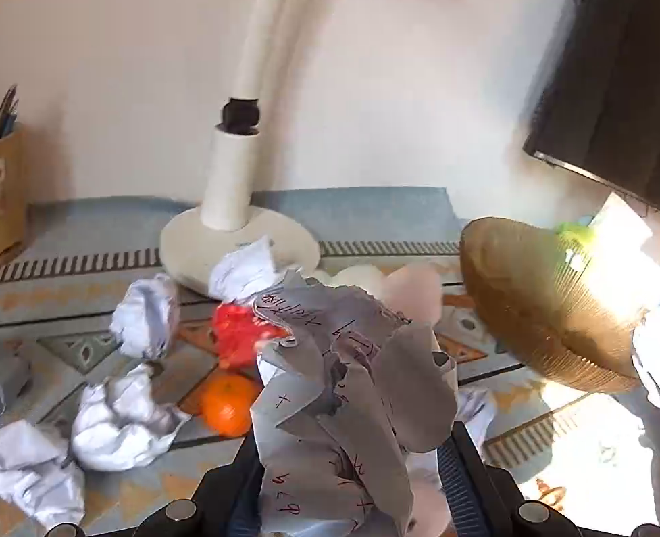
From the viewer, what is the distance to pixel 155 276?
0.35 metres

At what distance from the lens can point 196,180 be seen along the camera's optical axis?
0.45 metres

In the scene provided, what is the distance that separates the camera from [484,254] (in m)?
0.45

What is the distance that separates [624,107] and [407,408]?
0.66m

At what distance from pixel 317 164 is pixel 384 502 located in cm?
45.6

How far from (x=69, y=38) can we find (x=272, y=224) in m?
0.30

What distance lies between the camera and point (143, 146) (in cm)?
40.0

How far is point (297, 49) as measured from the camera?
40.4 cm

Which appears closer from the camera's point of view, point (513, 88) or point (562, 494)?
point (562, 494)

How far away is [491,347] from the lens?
38.3 centimetres

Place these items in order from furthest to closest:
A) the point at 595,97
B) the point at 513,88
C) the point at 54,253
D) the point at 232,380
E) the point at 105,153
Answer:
the point at 513,88
the point at 595,97
the point at 105,153
the point at 54,253
the point at 232,380

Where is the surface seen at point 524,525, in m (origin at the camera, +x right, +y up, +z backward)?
(0.037, -0.047, -0.061)

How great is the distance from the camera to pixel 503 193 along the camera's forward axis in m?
0.66

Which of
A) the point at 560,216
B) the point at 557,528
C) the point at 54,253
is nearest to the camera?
the point at 557,528

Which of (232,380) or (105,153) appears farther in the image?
(105,153)

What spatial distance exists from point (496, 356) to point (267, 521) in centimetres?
34.0

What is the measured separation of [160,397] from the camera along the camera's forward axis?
0.25 m

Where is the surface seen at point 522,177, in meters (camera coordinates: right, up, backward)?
(0.326, 0.165, -0.649)

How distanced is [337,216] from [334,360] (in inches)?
16.65

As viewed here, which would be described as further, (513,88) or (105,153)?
(513,88)

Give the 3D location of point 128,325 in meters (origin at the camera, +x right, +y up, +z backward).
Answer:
(-0.133, -0.034, -0.248)

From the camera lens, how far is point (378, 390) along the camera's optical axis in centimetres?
9.7

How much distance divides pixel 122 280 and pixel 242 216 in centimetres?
13.6
